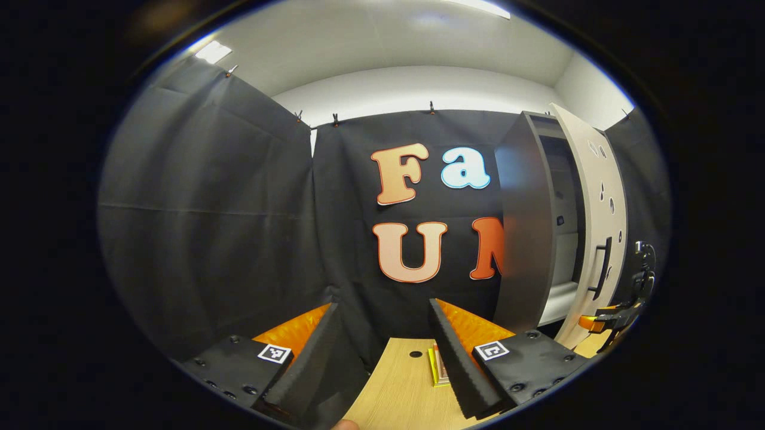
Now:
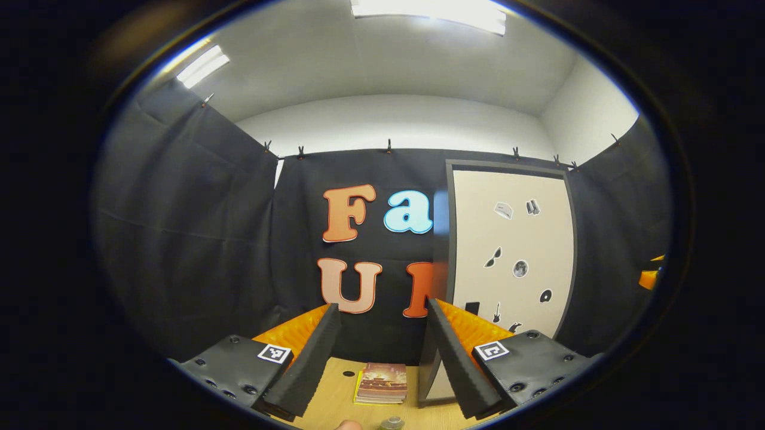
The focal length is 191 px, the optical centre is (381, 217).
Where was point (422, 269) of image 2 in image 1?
[487, 224]
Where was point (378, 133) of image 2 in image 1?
[405, 100]
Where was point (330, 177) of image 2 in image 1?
[374, 140]
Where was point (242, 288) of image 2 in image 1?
[290, 269]
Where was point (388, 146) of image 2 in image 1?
[431, 107]
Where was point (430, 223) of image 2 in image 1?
[490, 177]
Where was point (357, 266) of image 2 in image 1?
[420, 228]
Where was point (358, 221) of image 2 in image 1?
[415, 179]
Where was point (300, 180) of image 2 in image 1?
[341, 145]
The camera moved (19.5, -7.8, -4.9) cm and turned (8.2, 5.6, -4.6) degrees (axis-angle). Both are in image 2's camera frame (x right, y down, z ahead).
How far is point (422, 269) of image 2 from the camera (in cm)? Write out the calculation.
Match in image 1: (487, 224)
Lens distortion: too large to triangulate
Depth ≈ 82.2 cm
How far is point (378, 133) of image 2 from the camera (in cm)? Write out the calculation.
Match in image 1: (405, 100)
Lens distortion: too large to triangulate
Depth ≈ 166.7 cm
